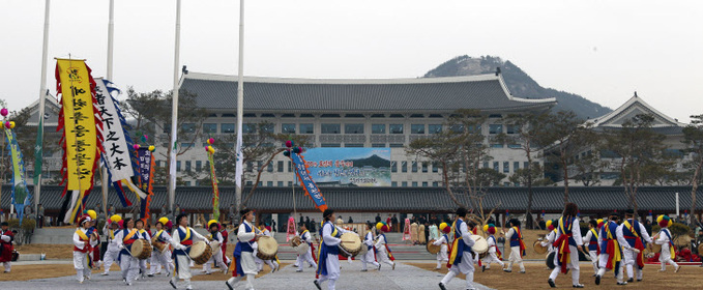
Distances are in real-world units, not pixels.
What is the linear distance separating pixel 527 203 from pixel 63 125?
32.7 meters

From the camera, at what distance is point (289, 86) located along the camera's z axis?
64750mm

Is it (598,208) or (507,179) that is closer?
(598,208)

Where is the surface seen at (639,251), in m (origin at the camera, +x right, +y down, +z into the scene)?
(5.74, 2.12, 13.77)

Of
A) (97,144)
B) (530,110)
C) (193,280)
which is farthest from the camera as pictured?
(530,110)

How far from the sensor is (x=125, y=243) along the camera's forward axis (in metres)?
14.8

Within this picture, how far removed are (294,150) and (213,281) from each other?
32.7 ft

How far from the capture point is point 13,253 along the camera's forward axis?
18422 mm

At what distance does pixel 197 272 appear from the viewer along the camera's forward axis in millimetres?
18000

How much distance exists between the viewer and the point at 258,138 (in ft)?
184

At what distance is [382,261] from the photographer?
1923cm

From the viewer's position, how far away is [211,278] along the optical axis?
1591 centimetres

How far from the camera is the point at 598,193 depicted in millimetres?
46469

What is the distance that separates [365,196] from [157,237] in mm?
34046

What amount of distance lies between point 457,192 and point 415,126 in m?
16.4

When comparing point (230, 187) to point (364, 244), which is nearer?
point (364, 244)

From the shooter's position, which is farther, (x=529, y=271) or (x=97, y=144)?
(x=97, y=144)

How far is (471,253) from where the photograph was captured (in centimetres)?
1223

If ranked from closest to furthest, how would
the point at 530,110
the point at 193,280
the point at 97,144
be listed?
1. the point at 193,280
2. the point at 97,144
3. the point at 530,110

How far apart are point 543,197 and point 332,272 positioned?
123 ft

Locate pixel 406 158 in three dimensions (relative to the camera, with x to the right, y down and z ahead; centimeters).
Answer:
(490, 125, 6169)

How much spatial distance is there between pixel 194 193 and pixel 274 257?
116ft

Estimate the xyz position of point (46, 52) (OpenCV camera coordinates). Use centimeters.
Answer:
(-1225, -372, 2767)
